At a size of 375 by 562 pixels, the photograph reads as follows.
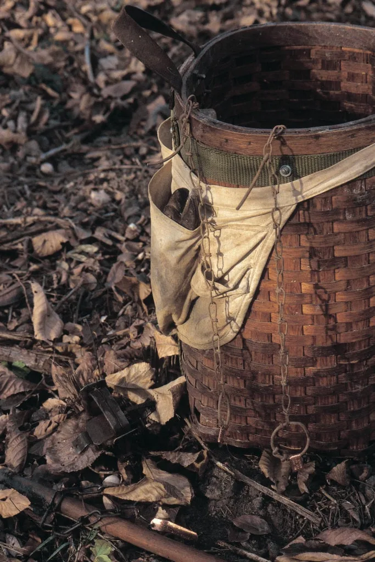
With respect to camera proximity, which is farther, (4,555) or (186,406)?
(186,406)

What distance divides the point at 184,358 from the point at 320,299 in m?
0.64

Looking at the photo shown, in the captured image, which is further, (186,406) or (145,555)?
(186,406)

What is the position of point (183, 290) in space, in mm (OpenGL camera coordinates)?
(-14, -30, -2230)

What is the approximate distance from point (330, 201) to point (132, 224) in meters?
1.61

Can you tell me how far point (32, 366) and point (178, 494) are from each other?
0.85 meters

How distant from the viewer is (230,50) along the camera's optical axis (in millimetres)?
2465

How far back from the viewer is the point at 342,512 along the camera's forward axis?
229 cm

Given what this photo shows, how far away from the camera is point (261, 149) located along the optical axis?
190cm

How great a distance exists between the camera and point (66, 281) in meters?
3.16

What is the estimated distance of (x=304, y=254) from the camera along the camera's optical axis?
2018 millimetres

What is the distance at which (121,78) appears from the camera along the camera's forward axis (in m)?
4.42

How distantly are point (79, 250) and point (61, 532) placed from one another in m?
1.43

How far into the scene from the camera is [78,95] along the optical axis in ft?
14.3

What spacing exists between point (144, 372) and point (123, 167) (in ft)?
5.28

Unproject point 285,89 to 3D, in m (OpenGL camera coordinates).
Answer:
(0.36, 0.71, -2.64)

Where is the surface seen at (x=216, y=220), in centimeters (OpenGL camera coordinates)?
(8, 17, -205)

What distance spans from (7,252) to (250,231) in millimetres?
1665

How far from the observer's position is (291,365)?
2.22m

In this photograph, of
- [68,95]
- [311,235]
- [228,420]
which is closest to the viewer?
[311,235]

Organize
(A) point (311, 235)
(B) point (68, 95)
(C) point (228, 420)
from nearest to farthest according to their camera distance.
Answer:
(A) point (311, 235)
(C) point (228, 420)
(B) point (68, 95)

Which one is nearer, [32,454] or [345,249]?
[345,249]

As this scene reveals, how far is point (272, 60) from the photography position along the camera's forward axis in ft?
8.38
